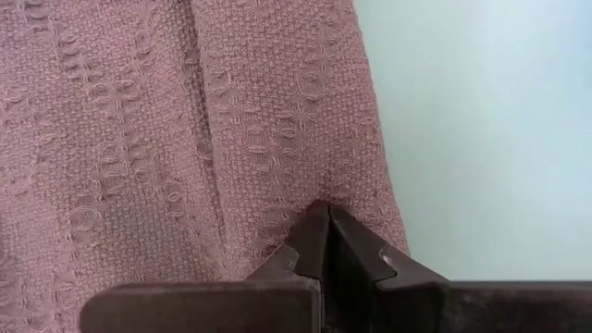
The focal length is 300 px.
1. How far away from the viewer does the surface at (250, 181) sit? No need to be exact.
Approximately 104 mm
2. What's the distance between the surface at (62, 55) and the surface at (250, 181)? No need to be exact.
Approximately 86 mm
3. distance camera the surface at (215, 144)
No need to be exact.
Approximately 107 mm
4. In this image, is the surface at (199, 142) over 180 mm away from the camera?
No
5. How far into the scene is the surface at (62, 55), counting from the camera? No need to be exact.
Approximately 112 mm
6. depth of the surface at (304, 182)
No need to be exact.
Approximately 104 mm
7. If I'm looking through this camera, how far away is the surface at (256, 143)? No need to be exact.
Approximately 103 mm
